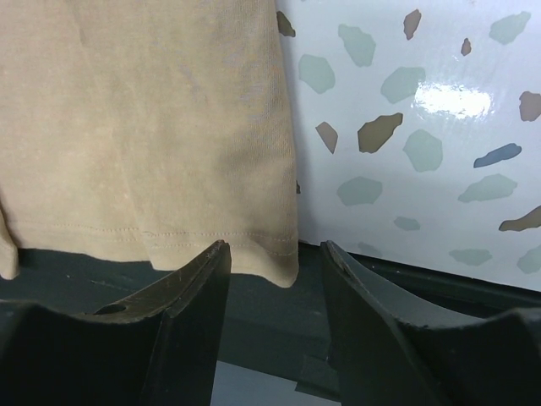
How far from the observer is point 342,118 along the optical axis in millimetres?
132

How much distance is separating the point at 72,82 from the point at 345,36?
0.12 meters

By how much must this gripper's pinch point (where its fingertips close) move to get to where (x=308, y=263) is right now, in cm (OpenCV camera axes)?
(1.8, 1.1, 2.5)

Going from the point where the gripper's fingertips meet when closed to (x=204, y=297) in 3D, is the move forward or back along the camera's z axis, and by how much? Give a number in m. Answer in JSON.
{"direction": "back", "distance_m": 0.050}

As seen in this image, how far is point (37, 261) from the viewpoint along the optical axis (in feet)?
0.72

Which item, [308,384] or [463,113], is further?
[308,384]

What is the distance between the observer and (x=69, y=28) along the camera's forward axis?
137 millimetres

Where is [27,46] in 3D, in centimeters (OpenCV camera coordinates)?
(-11.1, -7.2, 14.6)

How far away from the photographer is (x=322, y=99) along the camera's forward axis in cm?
13.0

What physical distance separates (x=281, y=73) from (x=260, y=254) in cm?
8.7

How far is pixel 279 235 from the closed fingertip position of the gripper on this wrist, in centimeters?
1.5

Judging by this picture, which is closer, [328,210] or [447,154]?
[447,154]

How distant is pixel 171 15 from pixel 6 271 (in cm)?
19.6

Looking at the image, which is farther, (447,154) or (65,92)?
(65,92)

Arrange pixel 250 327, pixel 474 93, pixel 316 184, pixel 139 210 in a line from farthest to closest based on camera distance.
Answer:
pixel 250 327 → pixel 139 210 → pixel 316 184 → pixel 474 93

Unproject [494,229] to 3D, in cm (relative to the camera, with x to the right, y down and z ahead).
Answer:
(9.4, 0.9, 14.3)

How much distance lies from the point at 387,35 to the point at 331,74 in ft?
0.07

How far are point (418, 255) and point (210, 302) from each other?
0.10 metres

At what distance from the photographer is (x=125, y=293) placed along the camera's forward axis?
21.5 cm

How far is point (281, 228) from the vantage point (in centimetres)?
16.2

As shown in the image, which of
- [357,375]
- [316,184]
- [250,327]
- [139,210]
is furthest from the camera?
[250,327]

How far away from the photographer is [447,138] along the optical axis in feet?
0.42

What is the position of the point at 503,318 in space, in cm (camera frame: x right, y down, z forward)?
(2.4, 1.2, 3.5)

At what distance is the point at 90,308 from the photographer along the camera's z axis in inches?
9.19

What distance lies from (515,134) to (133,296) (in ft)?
0.46

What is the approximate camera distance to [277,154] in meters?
0.15

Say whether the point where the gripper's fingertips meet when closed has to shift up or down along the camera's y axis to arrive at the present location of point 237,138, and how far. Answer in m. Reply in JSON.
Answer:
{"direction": "up", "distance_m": 0.049}
